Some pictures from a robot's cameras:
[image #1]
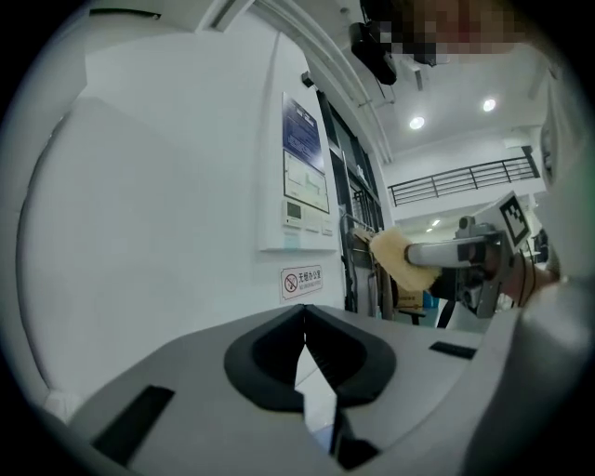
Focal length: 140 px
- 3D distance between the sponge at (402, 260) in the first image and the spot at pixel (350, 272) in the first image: 24.6 inches
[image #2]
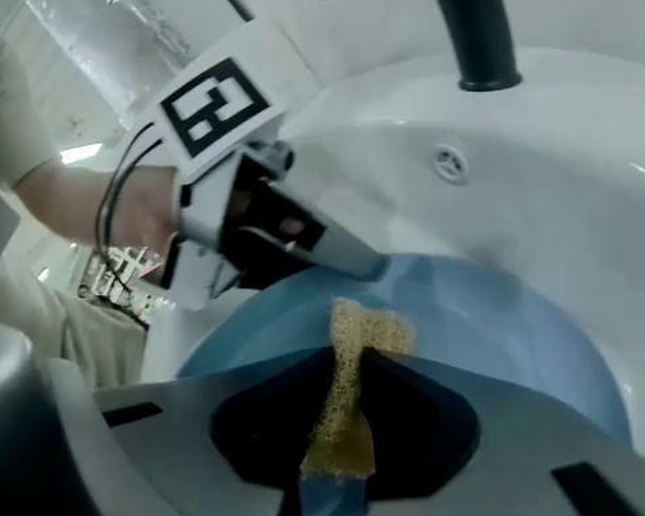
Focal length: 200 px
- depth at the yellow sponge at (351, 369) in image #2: 4.0 inches
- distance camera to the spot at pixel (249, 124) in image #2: 3.6 inches
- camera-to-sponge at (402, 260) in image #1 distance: 5.9 inches
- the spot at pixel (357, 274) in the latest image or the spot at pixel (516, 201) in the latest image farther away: the spot at pixel (357, 274) in the latest image
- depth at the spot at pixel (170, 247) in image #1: 9.1 inches
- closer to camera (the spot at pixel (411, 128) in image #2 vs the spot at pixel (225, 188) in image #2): the spot at pixel (225, 188) in image #2
